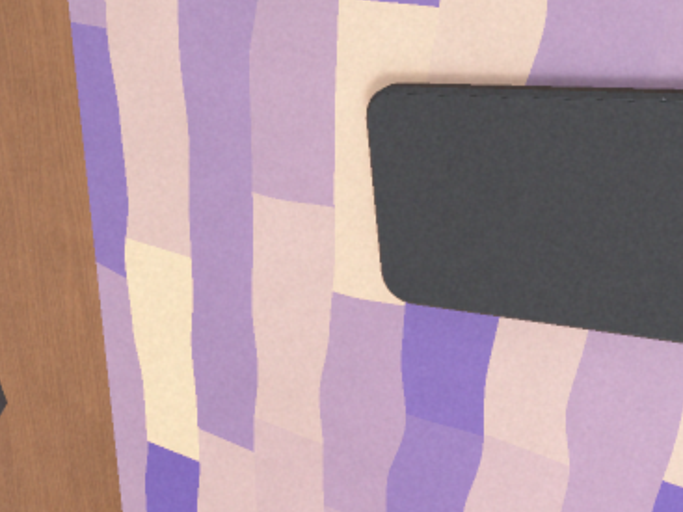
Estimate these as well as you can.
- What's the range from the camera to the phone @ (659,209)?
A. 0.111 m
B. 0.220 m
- B
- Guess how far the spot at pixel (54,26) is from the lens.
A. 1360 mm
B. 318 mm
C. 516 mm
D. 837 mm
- A
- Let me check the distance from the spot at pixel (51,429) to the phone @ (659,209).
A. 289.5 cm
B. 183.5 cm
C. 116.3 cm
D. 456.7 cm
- B
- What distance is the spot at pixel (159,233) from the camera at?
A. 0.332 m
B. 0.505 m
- A
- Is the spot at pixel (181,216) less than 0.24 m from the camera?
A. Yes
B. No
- B
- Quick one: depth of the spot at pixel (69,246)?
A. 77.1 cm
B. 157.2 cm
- B
